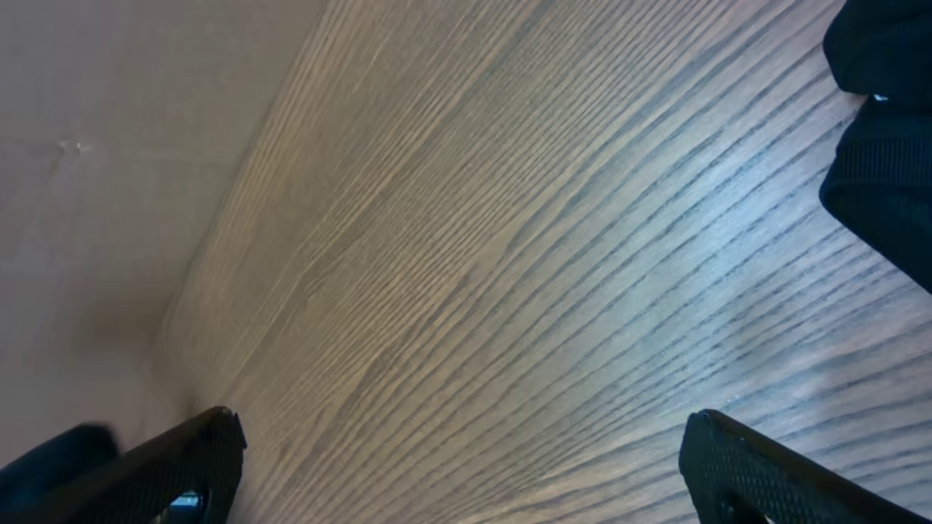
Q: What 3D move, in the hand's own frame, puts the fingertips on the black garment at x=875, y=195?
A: right by 14.2 centimetres / up by 2.4 centimetres / forward by 8.5 centimetres
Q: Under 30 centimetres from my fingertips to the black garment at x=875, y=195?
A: yes
